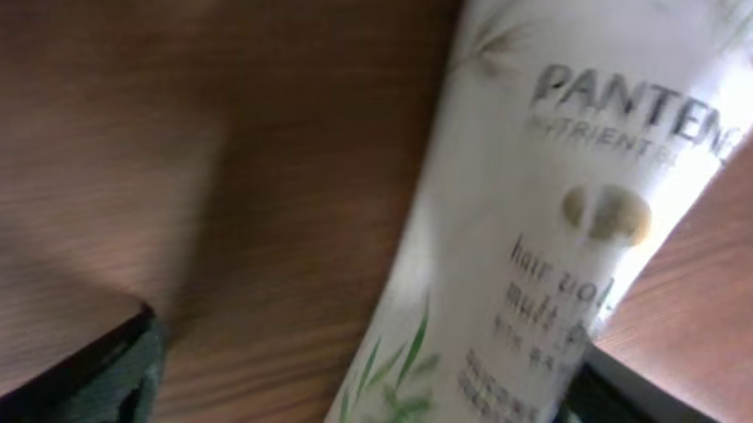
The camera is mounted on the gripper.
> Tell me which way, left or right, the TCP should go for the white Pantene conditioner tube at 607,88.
right
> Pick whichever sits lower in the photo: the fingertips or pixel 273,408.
pixel 273,408
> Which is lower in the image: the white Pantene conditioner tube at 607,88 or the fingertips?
the fingertips
